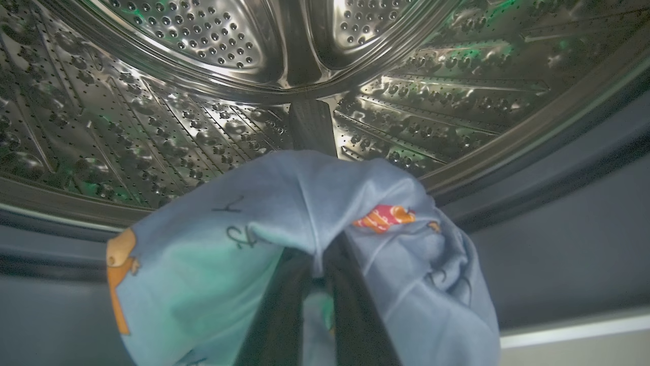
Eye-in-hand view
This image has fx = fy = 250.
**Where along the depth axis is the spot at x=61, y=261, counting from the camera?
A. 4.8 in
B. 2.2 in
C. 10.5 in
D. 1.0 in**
A.

